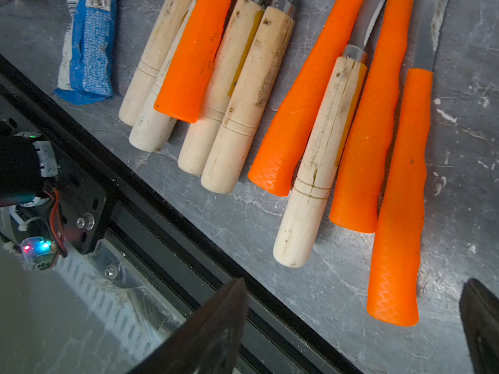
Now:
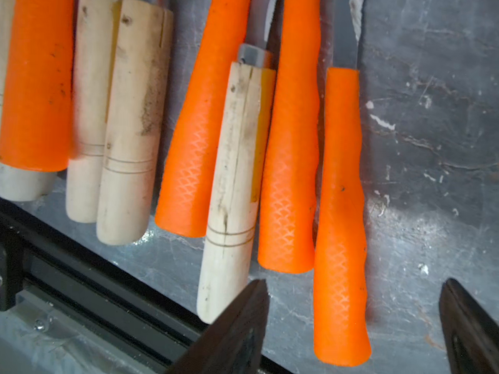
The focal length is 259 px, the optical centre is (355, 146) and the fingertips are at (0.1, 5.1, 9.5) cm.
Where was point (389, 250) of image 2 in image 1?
[441, 227]
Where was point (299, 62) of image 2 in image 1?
[389, 61]
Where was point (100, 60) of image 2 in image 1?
[238, 49]
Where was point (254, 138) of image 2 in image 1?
[346, 113]
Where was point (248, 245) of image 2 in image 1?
[325, 203]
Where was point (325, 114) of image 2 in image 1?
[402, 102]
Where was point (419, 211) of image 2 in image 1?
[472, 193]
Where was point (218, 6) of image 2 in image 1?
[335, 18]
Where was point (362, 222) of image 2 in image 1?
[422, 195]
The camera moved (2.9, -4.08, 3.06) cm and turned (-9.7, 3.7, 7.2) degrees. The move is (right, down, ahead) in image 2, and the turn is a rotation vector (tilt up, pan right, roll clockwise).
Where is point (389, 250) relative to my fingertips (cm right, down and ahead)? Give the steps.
Same point in image 1: (441, 227)
Lens distortion: small
With the camera's turn undone = (441, 227) rotated by (9.7, -3.7, -7.2) degrees = (427, 170)
Disparity in y = 170 - 250 = -80 px
Pixels from centre = 170 - 146 = 24 px
Depth = (focal length * move down - pixels from centre * move ahead) / disparity = (259 * (-4.08) - 24 * 3.06) / (-80) = (-1056.72 - 73.44) / (-80) = -1130.16 / (-80) = 14.1 cm
Right of the camera ~ 1.8 cm
Down from the camera ~ 5.3 cm
Offset = (right, down, depth) - fingertips = (1.8, 5.3, 14.1) - (0.1, 5.1, 9.5) = (1.7, 0.2, 4.6) cm
If I closed now, would that point be between the fingertips? no
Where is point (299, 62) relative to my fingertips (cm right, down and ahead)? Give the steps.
Same point in image 1: (389, 61)
Lens distortion: small
With the camera's turn undone = (389, 61) rotated by (9.7, -3.7, -7.2) degrees = (359, 7)
Disparity in x = 359 - 299 = 60 px
Pixels from centre = 359 - 355 = 4 px
Depth = (focal length * move right - pixels from centre * move ahead) / disparity = (259 * 2.9 - 4 * 3.06) / 60 = (751.1 - 12.24) / 60 = 738.86 / 60 = 12.3 cm
Right of the camera ~ -2.7 cm
Down from the camera ~ -3.7 cm
Offset = (right, down, depth) - fingertips = (-2.7, -3.7, 12.3) - (0.1, 5.1, 9.5) = (-2.8, -8.8, 2.8) cm
If I closed now, would that point be between the fingertips? no
